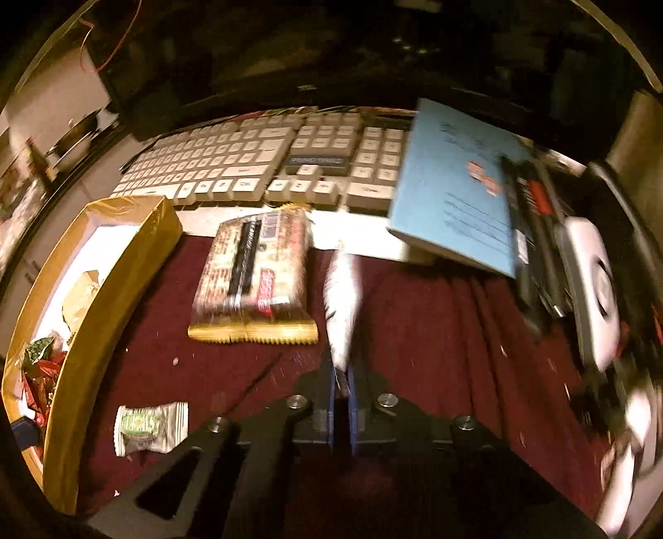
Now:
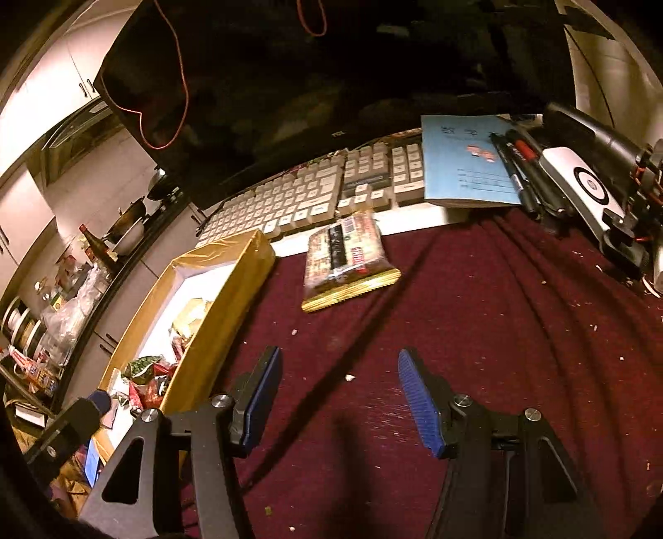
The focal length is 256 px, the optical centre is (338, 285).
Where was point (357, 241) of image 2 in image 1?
[272, 258]
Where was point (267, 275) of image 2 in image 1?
[168, 256]
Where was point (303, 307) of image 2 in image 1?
[189, 332]
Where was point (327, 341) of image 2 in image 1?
[209, 392]
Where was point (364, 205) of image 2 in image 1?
[302, 197]
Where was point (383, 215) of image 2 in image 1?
[323, 217]
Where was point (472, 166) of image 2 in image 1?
[466, 195]
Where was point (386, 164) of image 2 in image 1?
[351, 144]
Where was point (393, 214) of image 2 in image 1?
[337, 219]
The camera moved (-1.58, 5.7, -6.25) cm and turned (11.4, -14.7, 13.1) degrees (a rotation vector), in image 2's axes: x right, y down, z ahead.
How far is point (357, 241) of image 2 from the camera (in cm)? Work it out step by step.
Same point in image 1: (272, 258)
Lens distortion: small
Corrected for the turn = (272, 258) rotated by (-11.4, 14.7, -13.1) degrees = (340, 317)
Disparity in y = 317 - 241 = 76 px
Pixels from centre = 317 - 285 = 32 px
Depth = (focal length · move down - pixels from centre · move ahead) / disparity = (256 · 5.7 - 32 · (-6.25)) / 76 = (1459.2 - (-200)) / 76 = 1659.2 / 76 = 21.8 cm
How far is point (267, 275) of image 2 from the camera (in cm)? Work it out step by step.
Same point in image 1: (168, 256)
Lens distortion: too large to triangulate
Depth by eye ≈ 27.6 cm
